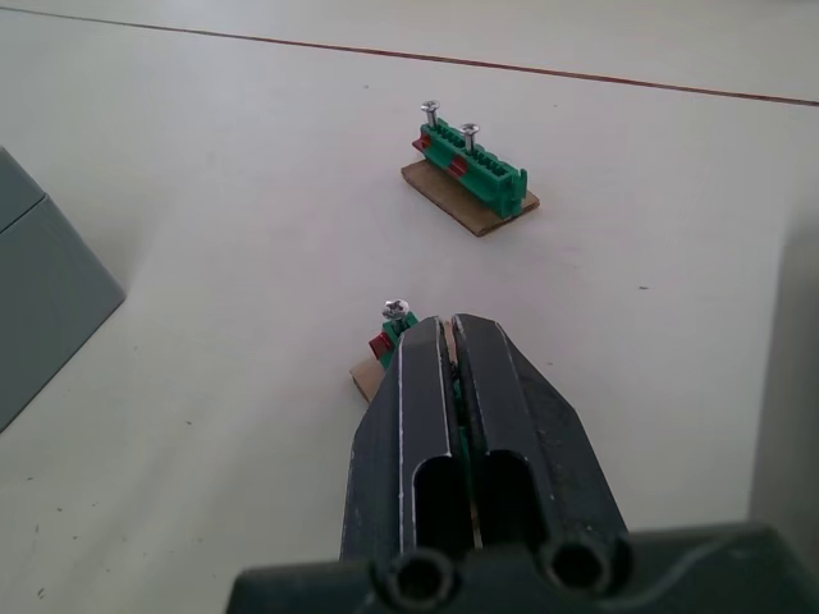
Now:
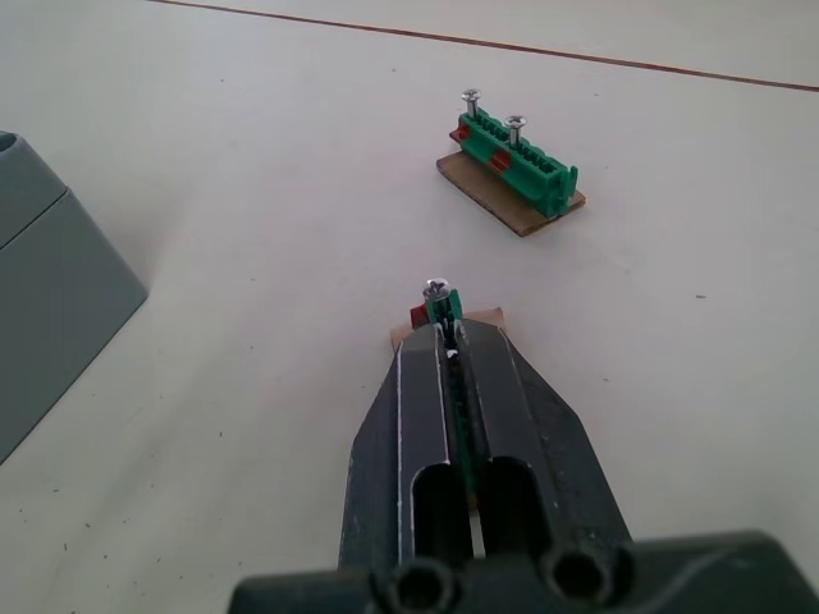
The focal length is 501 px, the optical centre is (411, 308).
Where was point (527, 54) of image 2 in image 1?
[490, 69]
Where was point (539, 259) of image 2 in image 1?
[493, 256]
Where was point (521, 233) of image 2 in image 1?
[478, 233]
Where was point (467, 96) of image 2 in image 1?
[426, 107]
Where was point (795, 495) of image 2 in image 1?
[722, 464]
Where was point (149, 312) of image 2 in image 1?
[125, 314]
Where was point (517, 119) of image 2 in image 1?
[471, 127]
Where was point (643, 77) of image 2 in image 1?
[598, 89]
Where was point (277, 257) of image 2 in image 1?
[247, 260]
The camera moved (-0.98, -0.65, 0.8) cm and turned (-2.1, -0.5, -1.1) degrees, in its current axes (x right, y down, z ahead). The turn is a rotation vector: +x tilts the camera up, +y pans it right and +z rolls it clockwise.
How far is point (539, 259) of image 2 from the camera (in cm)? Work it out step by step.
In image 1: (493, 256)
Lens distortion: small
With the camera's turn undone = (493, 256) rotated by (2.1, 0.5, 1.1) degrees = (499, 239)
Disparity in x = 499 - 539 = -40 px
Pixels from centre = 499 - 411 = 88 px
Depth = (focal length × move right - pixels from centre × move ahead) / disparity = (501 × (-0.98) - 88 × 0.8) / (-40) = (-490.98 - 70.4) / (-40) = -561.38 / (-40) = 14.0 cm
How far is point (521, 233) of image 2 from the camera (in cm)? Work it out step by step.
In image 1: (478, 233)
Lens distortion: small
With the camera's turn undone = (478, 233) rotated by (2.1, 0.5, 1.1) degrees = (484, 215)
Disparity in x = 484 - 521 = -37 px
Pixels from centre = 484 - 411 = 73 px
Depth = (focal length × move right - pixels from centre × move ahead) / disparity = (501 × (-0.98) - 73 × 0.8) / (-37) = (-490.98 - 58.4) / (-37) = -549.38 / (-37) = 14.8 cm
